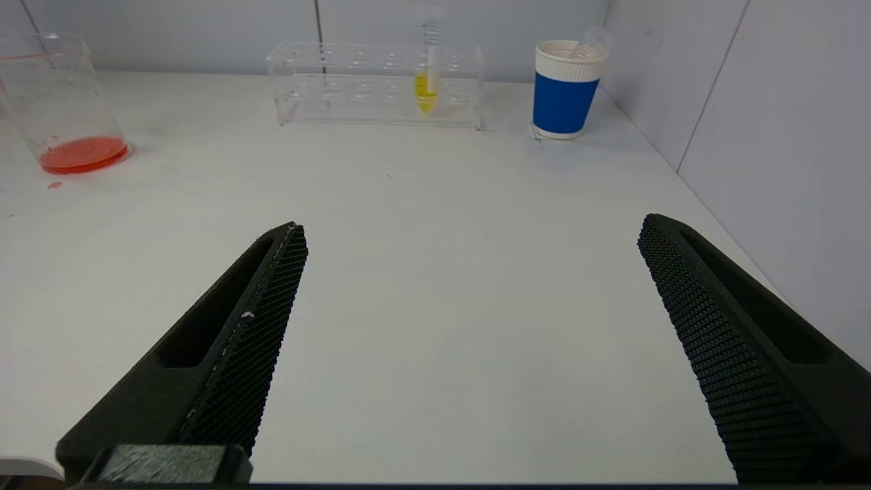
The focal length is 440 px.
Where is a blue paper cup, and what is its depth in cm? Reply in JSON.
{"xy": [569, 67], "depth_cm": 44.6}
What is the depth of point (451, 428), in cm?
22.8
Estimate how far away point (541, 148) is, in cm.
48.7
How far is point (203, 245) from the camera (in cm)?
33.7
